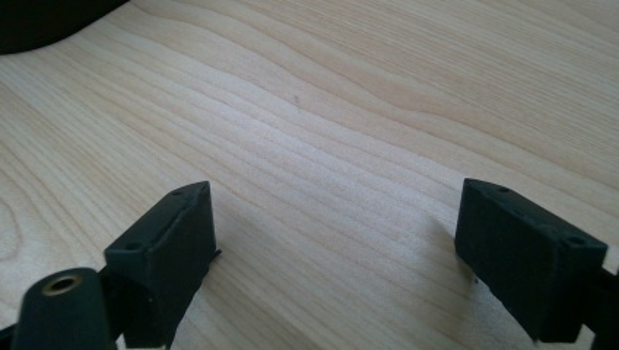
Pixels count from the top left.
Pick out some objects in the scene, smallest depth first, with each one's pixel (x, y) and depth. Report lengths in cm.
black object: [152, 273], 6.6 cm
black object: [546, 271], 6.8 cm

